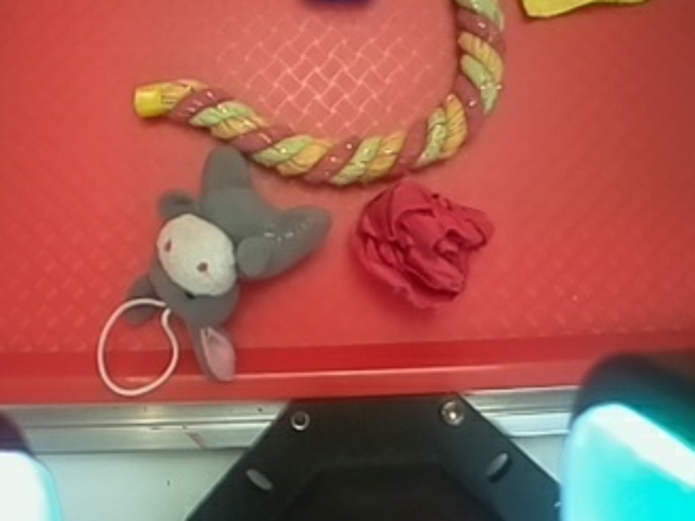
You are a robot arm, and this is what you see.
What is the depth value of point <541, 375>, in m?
0.276
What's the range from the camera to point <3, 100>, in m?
0.277
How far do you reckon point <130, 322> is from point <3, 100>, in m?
0.106
